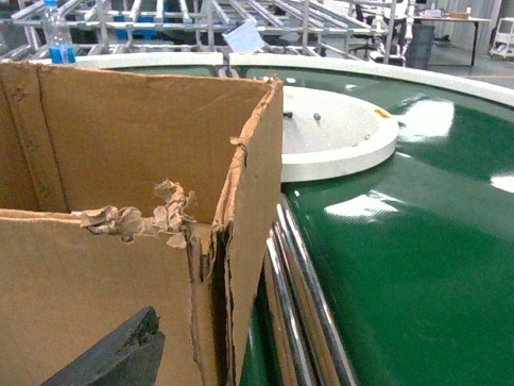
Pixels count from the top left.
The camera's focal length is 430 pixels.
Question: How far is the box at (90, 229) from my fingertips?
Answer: 12.6 cm

